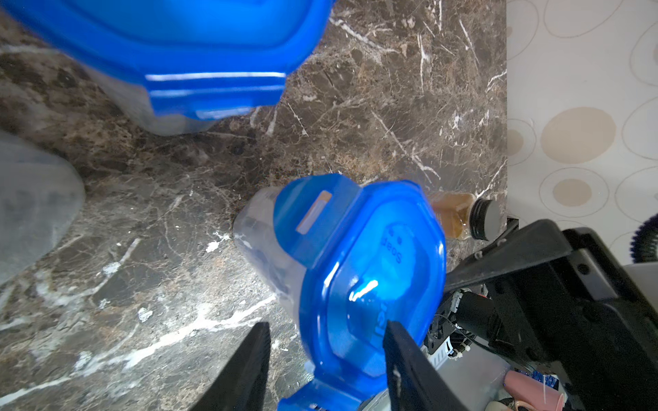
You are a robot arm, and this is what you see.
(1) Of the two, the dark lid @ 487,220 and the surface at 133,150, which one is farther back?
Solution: The dark lid @ 487,220 is further away.
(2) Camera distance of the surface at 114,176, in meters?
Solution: Its depth is about 0.155 meters.
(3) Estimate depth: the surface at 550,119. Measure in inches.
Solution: About 19.1 inches from the camera.
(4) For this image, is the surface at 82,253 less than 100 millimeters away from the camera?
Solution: no
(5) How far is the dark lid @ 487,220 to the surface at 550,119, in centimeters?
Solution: It comes to 43.4 centimeters.
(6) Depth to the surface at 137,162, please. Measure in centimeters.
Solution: It's 16.1 centimeters away.
